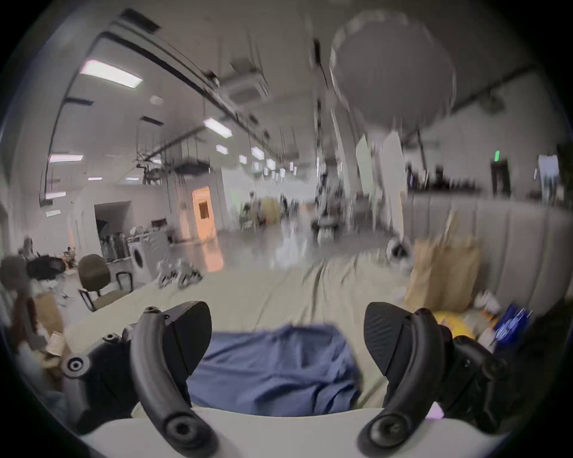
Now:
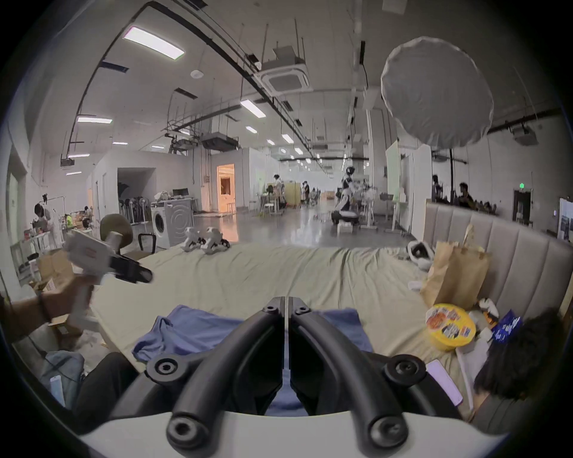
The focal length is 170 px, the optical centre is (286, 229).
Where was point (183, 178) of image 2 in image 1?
[160, 208]
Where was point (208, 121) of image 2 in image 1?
[178, 146]
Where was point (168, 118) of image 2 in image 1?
[137, 148]
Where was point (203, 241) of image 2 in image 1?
[175, 275]
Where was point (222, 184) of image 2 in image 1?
[200, 208]
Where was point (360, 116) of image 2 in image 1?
[326, 118]
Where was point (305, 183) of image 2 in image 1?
[283, 196]
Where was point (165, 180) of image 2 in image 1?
[142, 212]
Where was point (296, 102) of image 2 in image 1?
[261, 114]
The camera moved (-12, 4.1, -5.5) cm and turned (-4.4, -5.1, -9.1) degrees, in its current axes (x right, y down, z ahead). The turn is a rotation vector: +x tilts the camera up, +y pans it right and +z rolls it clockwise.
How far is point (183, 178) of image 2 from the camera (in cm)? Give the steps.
Match in image 1: (160, 208)
Lens distortion: too large to triangulate
Depth ≈ 673.6 cm
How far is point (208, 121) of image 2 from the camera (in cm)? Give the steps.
Match in image 1: (178, 146)
Lens distortion: too large to triangulate
Depth ≈ 647.3 cm
